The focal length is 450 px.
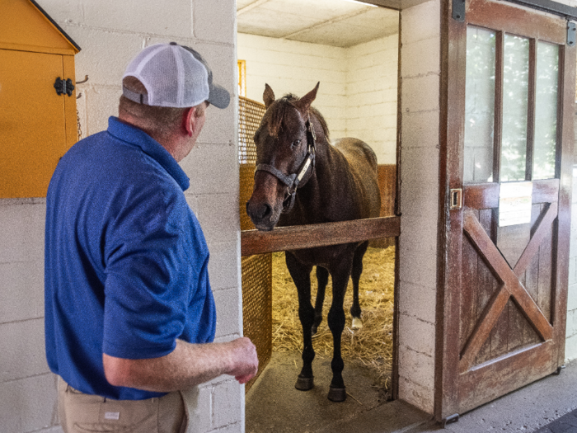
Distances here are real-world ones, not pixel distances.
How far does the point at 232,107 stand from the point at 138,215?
1040mm

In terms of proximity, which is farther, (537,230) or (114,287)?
(537,230)

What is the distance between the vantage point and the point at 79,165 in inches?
35.3

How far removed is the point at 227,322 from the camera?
5.99 feet

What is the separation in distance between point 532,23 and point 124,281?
2.78 metres

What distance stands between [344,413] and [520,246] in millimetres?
1474

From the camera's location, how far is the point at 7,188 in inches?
51.4

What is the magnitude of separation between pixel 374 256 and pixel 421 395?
12.2ft

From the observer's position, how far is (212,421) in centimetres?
182

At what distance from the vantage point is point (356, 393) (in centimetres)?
279

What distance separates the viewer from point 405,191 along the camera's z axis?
254 centimetres

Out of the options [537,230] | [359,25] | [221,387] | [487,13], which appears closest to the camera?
[221,387]

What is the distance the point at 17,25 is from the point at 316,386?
2.49m

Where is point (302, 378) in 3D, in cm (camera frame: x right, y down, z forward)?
(9, 103, 284)

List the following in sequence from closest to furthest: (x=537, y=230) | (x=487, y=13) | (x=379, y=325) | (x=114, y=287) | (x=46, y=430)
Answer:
(x=114, y=287), (x=46, y=430), (x=487, y=13), (x=537, y=230), (x=379, y=325)

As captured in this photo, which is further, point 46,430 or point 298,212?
point 298,212

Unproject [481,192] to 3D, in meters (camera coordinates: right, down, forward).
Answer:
(1.07, -0.13, 2.48)

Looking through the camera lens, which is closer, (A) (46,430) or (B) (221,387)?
(A) (46,430)

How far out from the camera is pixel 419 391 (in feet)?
8.32

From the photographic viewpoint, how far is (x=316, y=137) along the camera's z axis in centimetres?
258

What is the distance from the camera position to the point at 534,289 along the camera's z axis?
2.86 metres

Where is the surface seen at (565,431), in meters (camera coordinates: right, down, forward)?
(1.45, 1.12, 2.34)

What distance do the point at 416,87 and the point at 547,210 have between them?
1254 mm
